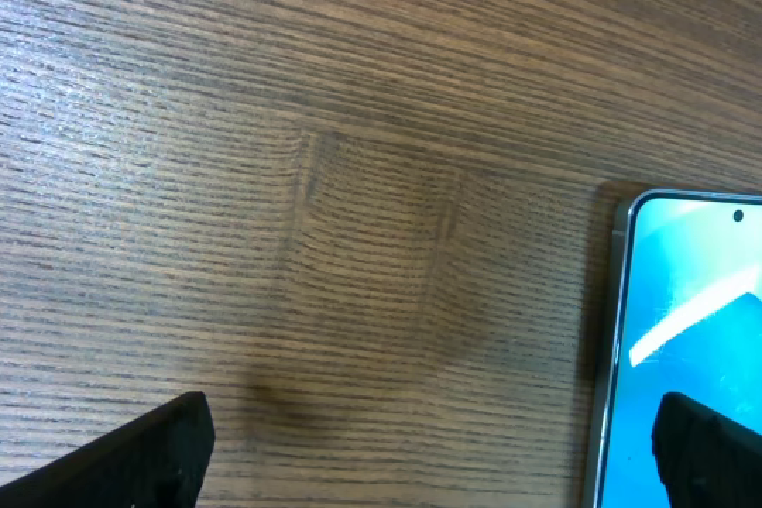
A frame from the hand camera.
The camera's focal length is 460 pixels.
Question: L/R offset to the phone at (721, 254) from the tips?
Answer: Right by 83 mm

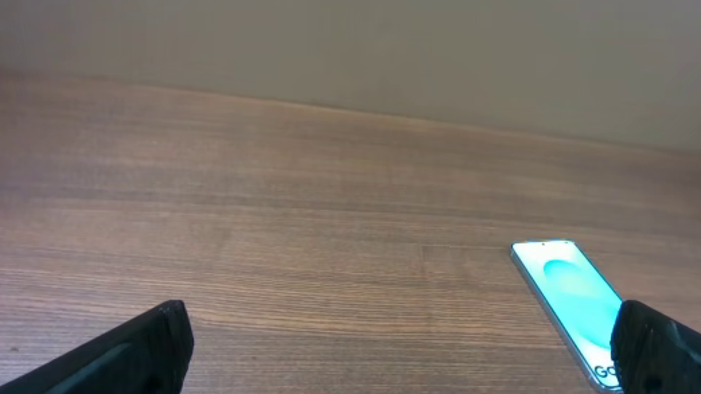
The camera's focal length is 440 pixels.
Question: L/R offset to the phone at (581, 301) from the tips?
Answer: Right by 141 mm

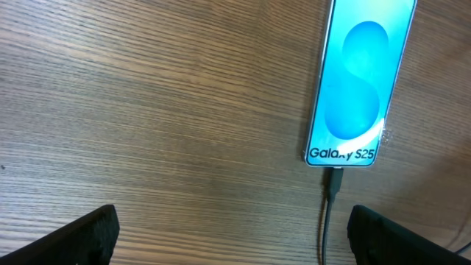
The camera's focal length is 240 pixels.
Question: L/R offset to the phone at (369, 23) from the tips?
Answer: Right by 103 mm

